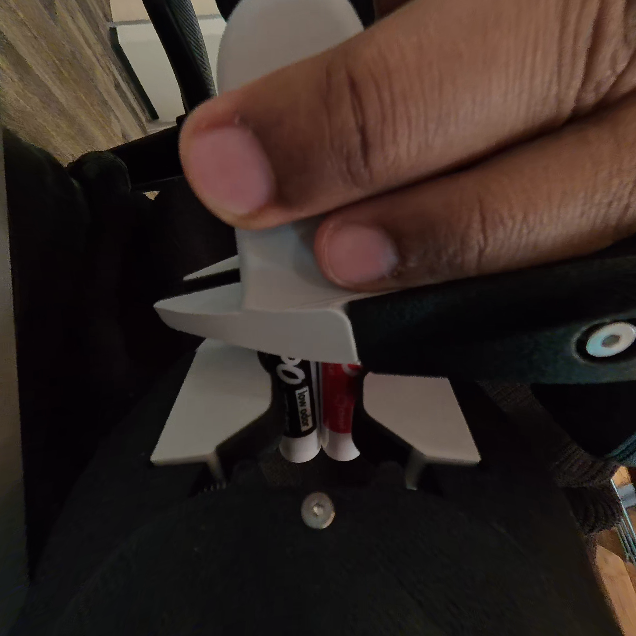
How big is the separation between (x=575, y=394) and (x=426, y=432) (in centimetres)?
8.3

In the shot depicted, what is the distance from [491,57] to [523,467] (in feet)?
0.238

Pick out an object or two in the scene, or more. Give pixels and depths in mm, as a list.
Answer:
- black marker [295, 402]: 99 mm
- red marker [340, 405]: 98 mm
- wood-grain floor [62, 60]: 1444 mm

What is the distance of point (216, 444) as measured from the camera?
0.212 ft

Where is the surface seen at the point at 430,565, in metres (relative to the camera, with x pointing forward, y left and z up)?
(0.043, -0.018, -0.039)

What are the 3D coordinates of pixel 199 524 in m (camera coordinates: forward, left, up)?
(0.048, 0.020, -0.036)

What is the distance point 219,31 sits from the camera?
2.225 meters

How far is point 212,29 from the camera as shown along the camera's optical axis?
225.9 centimetres

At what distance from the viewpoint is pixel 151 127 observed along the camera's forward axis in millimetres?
2606

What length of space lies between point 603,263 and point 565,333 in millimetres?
11

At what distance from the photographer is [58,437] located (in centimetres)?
14.2

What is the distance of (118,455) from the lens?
6.3cm

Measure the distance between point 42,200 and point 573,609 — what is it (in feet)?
0.876

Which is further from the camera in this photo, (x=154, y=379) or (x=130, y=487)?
(x=154, y=379)

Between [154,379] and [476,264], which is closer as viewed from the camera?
[476,264]

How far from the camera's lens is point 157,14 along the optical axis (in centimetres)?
18.1

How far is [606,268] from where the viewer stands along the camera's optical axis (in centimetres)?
3.8

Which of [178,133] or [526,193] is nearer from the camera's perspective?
[526,193]
